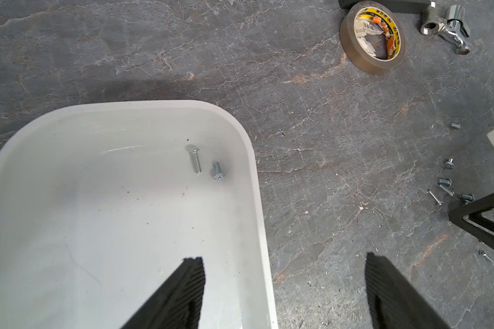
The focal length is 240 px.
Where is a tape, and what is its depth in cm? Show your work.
Pixel: (369, 19)
Opposite edges: (350, 10), (395, 66)
Apparent size = √((395 - 350)² + (66 - 10)²) = 72 px
Physical size ≈ 9.6 cm
Distance = focal length × physical size / apparent size = 240 × 9.6 / 72 = 32.0 cm
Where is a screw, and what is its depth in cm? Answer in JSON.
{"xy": [218, 175], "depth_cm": 24.2}
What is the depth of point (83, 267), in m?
0.195
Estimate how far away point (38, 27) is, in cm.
22.6
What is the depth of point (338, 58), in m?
0.333
